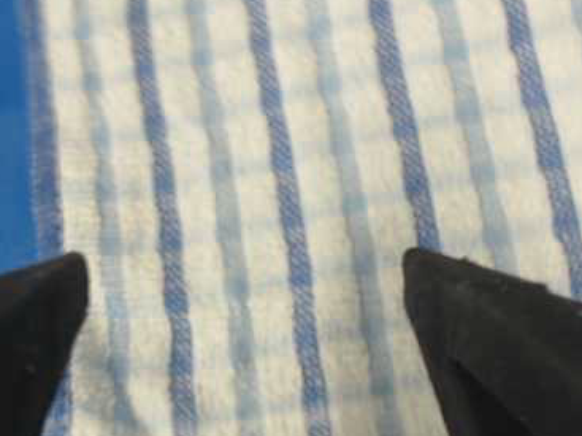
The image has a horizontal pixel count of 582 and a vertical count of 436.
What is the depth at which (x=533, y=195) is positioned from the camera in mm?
199

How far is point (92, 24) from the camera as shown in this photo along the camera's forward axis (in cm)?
23.5

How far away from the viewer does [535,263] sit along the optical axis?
195 mm

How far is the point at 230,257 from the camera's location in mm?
209

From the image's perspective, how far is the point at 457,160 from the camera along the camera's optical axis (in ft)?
0.671

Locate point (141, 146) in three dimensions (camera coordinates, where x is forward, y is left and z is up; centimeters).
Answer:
(22.1, 3.2, 1.5)

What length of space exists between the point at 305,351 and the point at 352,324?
0.42 inches

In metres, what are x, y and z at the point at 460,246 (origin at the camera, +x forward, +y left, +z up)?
(0.199, -0.033, -0.006)

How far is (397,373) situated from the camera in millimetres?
195

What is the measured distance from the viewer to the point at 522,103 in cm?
20.5

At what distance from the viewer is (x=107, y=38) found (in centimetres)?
23.2

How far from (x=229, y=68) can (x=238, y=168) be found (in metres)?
0.023

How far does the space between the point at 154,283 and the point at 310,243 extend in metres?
0.033

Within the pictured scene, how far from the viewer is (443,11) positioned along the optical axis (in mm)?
215

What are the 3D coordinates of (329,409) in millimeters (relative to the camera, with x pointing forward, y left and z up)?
(196, -7, -37)

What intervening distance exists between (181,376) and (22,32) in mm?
92

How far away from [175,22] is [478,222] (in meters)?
0.082

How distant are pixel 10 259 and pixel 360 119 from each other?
0.270ft
